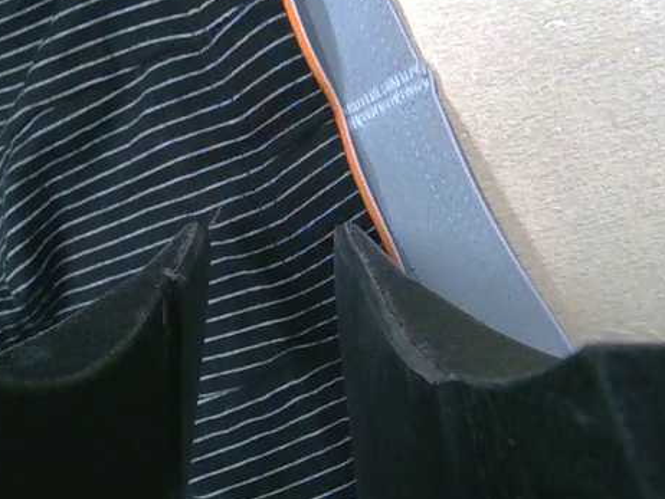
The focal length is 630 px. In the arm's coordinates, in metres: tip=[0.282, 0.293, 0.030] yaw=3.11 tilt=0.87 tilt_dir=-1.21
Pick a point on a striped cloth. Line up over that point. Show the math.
Striped cloth: pixel (48, 97)
Going straight down, the gripper lands at: (289, 228)
Gap right in the picture ≈ -0.071 m
Gap up in the picture ≈ 0.034 m
Picture right, in the arm's axes = (cos(yaw), sin(yaw)) = (cos(3.11), sin(3.11)) = (-1.000, 0.032)
Picture up, in the arm's axes = (-sin(yaw), cos(yaw)) = (-0.032, -1.000)
Move = gap right × picture right + gap up × picture up = -0.071 × (-1.000, 0.032) + 0.034 × (-0.032, -1.000) = (0.070, -0.036) m
Goal = tip + move = (0.282, 0.293) + (0.070, -0.036) = (0.352, 0.257) m
Length of the move = √(0.070² + (-0.036)²) = 0.079 m
Lined up before the move (within 0.02 m)? 0.079 ≥ 0.02, so no
